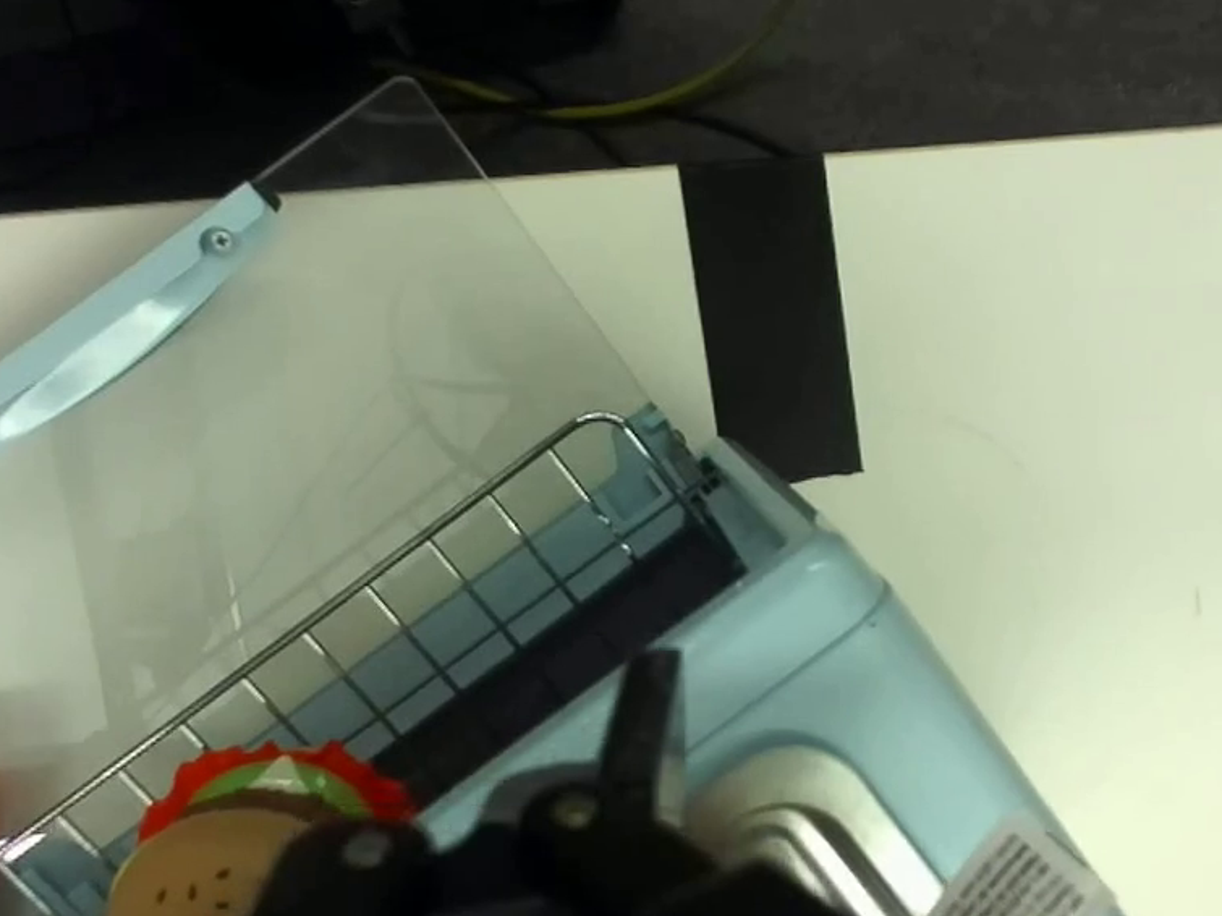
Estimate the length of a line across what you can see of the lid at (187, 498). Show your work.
True span: about 12.2 cm
Edges: (65, 316), (278, 633)
Span in the image = sqrt((278 - 65)^2 + (633 - 316)^2) = 382 px
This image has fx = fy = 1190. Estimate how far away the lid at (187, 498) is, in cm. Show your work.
Distance = focal length * true span / span in the image = 1190 * 12.2 / 382 = 38.0 cm
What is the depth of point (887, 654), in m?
0.234
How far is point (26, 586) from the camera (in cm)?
39.2
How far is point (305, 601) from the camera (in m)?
0.408
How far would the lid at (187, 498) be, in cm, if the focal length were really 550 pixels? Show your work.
Distance = focal length * true span / span in the image = 550 * 12.2 / 382 = 17.6 cm
